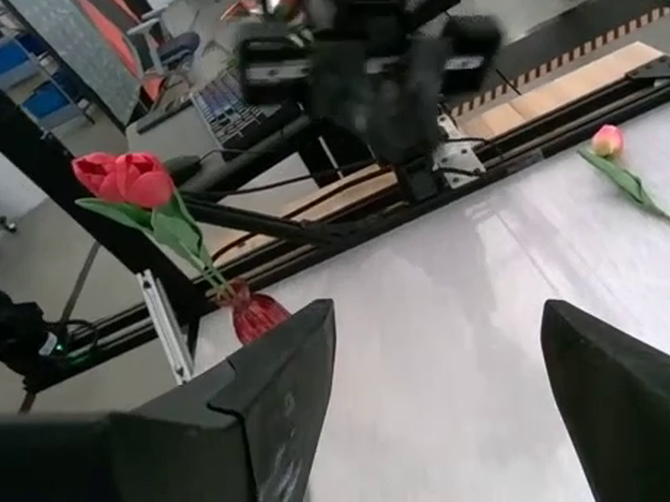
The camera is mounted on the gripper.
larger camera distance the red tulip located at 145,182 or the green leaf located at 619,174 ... the green leaf
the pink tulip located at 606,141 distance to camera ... 22 inches
